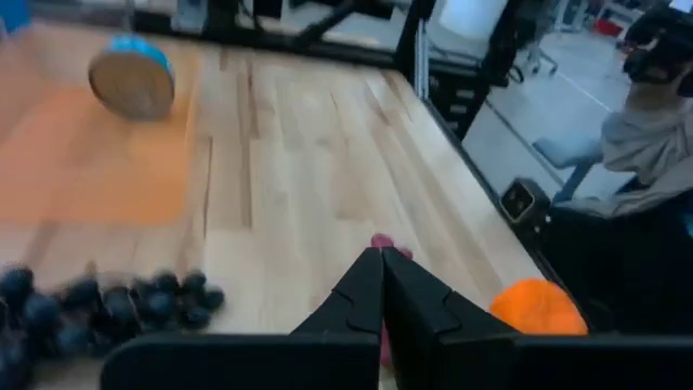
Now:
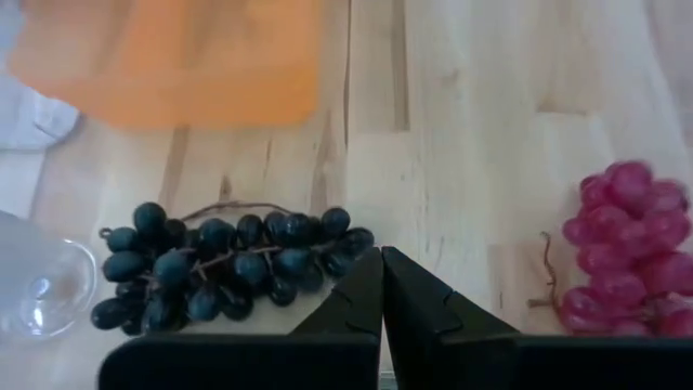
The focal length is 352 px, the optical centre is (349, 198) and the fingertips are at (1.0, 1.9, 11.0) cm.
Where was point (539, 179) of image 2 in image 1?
[340, 256]
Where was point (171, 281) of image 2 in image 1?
[43, 317]
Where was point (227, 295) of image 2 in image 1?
[95, 334]
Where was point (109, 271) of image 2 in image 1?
out of view
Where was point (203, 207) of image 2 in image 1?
[69, 277]
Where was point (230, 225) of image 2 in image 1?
[101, 283]
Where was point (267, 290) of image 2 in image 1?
[131, 333]
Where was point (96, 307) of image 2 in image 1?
out of view
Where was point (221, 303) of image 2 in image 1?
[89, 340]
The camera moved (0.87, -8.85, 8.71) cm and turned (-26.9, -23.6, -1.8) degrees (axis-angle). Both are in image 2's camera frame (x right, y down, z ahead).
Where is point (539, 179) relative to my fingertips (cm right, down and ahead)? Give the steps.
In image 1: (340, 256)
Lens distortion: small
With the camera's turn undone = (340, 256) rotated by (26.9, 23.6, 1.8) degrees = (498, 84)
Parallax in y = 84 - 179 = -95 px
Pixels from centre = 84 - 198 = -114 px
Depth = (focal length × move down - pixels from centre × move ahead) / parallax = (352 × (-8.85) - (-114) × 8.71) / (-95) = (-3115.2 - (-992.94)) / (-95) = -2122.26 / (-95) = 22.3 cm
Right of the camera = (x - centre x) × depth / focal length = (539 - 349) × 22.3 / 352 = 12.0 cm
Down from the camera = (y - centre y) × depth / focal length = (179 - 198) × 22.3 / 352 = -1.2 cm
Offset = (right, down, depth) - fingertips = (12.0, -1.2, 22.3) - (1.0, 1.9, 11.0) = (11.0, -3.1, 11.3) cm
Would closing now pinch that exact spot? no
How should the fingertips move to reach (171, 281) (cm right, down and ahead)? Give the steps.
In image 1: (43, 317)
Lens distortion: small
With the camera's turn undone = (43, 317) rotated by (26.9, 23.6, 1.8) degrees = (245, 133)
Parallax in y = 133 - 281 = -148 px
Pixels from centre = 133 - 198 = -65 px
Depth = (focal length × move down - pixels from centre × move ahead) / parallax = (352 × (-8.85) - (-65) × 8.71) / (-148) = (-3115.2 - (-566.15)) / (-148) = -2549.05 / (-148) = 17.2 cm
Right of the camera = (x - centre x) × depth / focal length = (171 - 349) × 17.2 / 352 = -8.7 cm
Down from the camera = (y - centre y) × depth / focal length = (281 - 198) × 17.2 / 352 = 4.1 cm
Offset = (right, down, depth) - fingertips = (-8.7, 4.1, 17.2) - (1.0, 1.9, 11.0) = (-9.7, 2.2, 6.2) cm
Would closing now pinch that exact spot? no
